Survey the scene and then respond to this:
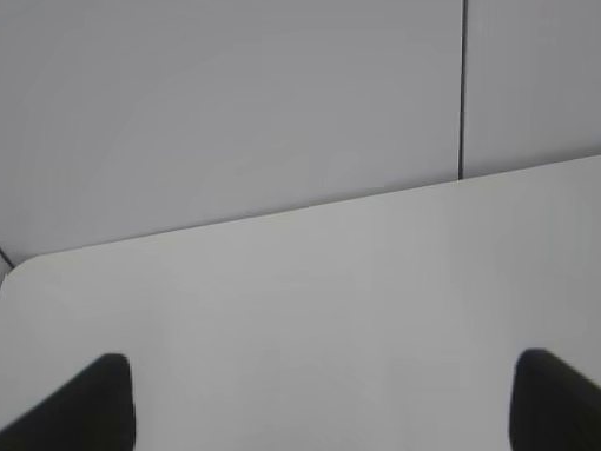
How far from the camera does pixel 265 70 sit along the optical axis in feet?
1.351

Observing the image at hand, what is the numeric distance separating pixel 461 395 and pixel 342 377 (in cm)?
7.4

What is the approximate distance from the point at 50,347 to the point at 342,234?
0.235 m

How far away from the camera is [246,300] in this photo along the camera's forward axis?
0.432 metres

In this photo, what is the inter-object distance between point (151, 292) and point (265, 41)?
0.685 ft

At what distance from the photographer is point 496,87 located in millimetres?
440

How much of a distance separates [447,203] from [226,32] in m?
0.215

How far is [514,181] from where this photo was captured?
468 mm

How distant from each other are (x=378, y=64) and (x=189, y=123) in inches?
5.78

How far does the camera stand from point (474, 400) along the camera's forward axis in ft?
1.142

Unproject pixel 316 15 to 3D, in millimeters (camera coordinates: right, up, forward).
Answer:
(11, 140, 387)

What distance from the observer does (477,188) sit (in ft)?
1.542

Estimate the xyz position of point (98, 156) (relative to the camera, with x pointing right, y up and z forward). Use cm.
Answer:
(-15.6, 5.4, 45.2)

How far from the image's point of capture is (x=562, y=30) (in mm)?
412

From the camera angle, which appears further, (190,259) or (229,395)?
(190,259)

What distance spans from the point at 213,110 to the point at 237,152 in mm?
42

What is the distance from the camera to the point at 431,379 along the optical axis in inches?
14.25

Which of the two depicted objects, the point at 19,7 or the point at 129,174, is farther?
the point at 129,174

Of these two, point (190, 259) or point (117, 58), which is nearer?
point (117, 58)

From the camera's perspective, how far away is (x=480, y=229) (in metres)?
0.440

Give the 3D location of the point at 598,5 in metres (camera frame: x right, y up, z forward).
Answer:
(0.206, 0.152, 0.401)
